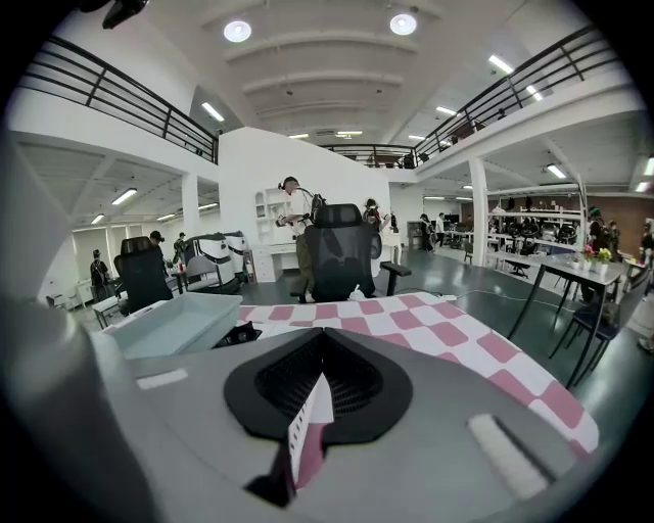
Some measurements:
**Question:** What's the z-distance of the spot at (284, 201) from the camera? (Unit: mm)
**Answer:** 3212 millimeters

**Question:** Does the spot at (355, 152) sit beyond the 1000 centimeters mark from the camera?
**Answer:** no

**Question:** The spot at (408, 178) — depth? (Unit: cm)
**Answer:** 446.4 centimeters

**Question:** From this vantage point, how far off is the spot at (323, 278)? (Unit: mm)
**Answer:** 1159 millimeters

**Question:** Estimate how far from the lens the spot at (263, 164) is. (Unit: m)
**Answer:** 3.105 meters

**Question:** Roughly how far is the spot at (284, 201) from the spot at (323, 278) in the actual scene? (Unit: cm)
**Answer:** 261.1 centimeters

